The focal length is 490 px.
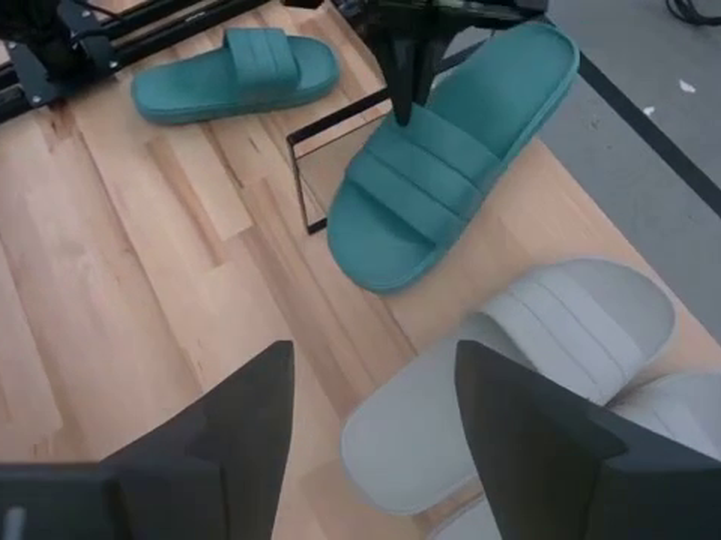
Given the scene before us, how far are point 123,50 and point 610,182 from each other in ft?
4.50

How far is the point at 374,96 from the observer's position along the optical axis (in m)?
0.39

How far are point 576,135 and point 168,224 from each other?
4.567 ft

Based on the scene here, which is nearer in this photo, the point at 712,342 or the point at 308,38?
the point at 712,342

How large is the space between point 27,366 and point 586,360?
21.06 inches

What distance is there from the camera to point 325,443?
0.47 metres

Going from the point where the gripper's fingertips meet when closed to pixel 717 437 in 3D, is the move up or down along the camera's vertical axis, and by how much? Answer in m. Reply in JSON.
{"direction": "down", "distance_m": 0.083}

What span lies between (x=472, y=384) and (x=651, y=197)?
1630 mm

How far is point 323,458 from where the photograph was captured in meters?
0.47

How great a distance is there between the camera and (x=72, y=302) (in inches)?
20.70

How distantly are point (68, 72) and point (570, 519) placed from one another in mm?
736

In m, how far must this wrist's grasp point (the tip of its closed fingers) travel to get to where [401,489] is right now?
0.22

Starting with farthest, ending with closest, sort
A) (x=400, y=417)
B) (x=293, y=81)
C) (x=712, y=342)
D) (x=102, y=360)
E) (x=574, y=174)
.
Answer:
(x=574, y=174)
(x=293, y=81)
(x=102, y=360)
(x=712, y=342)
(x=400, y=417)

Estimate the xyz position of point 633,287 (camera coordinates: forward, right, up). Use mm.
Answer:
(347, 190, -12)

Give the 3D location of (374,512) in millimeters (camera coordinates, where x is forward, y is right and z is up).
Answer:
(454, 13, -227)

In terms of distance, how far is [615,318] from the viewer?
1.043ft

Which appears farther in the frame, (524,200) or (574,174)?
(574,174)

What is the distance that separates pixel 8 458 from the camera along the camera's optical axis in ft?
1.53

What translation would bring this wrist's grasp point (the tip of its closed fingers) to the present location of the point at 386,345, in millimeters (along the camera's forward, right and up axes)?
(401, 22, -60)

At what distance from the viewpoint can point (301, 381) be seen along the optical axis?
0.50 meters

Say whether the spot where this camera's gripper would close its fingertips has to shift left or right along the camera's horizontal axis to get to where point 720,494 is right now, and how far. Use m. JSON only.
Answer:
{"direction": "right", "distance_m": 0.027}

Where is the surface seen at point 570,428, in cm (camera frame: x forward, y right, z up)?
(6.7, 2.9, -2.2)

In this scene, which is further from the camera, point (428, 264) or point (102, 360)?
point (102, 360)

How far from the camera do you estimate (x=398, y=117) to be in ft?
1.16

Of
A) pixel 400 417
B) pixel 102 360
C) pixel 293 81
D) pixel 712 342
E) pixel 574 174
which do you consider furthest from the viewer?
pixel 574 174

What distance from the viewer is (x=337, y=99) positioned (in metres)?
0.62

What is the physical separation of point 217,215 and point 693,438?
0.48 meters
